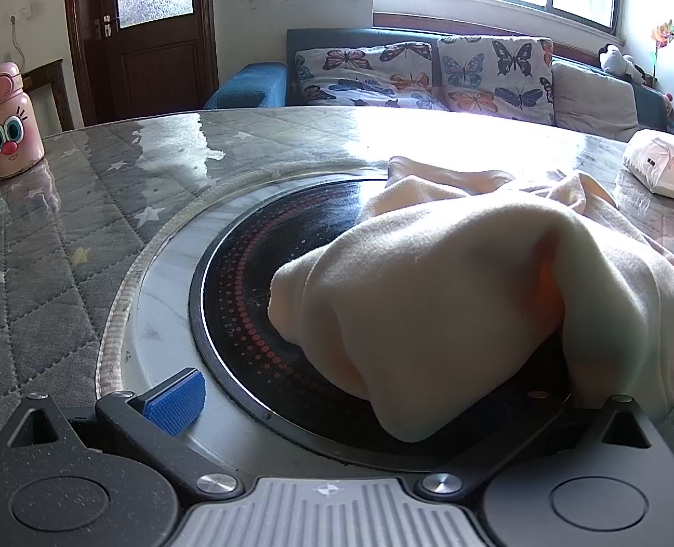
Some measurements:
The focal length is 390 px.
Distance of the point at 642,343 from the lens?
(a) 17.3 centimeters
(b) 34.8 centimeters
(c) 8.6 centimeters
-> c
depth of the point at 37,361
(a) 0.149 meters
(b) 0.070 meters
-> a
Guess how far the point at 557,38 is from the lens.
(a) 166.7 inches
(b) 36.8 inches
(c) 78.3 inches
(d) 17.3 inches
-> c
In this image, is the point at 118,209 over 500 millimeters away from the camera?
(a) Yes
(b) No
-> b
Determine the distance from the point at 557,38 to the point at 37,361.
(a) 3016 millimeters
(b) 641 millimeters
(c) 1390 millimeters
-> a
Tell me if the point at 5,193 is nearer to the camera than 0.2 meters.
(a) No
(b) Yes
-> a
